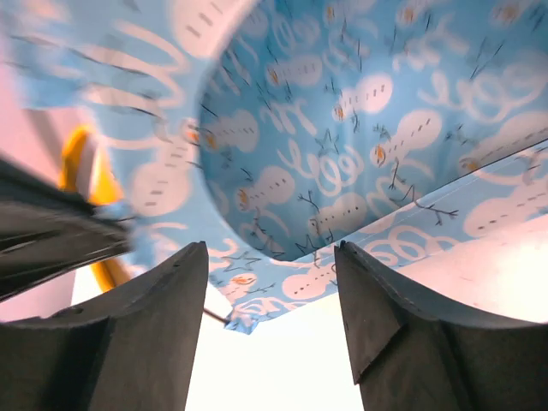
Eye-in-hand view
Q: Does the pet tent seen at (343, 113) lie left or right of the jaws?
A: right
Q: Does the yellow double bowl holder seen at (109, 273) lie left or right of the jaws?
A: left
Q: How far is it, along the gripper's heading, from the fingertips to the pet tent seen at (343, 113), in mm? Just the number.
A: 178
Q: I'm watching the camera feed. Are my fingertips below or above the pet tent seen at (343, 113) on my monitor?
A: Below.
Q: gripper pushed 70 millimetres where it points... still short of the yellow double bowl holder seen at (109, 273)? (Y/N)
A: Y.
